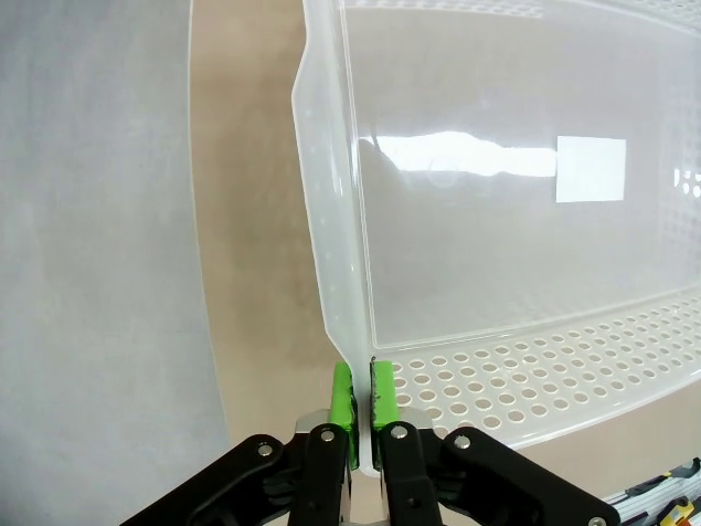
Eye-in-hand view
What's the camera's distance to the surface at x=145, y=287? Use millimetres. 1067
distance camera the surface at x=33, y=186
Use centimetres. 93.0
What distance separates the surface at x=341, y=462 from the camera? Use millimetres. 92
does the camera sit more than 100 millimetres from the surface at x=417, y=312 Yes.
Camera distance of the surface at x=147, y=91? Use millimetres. 883
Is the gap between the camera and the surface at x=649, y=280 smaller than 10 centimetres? No.
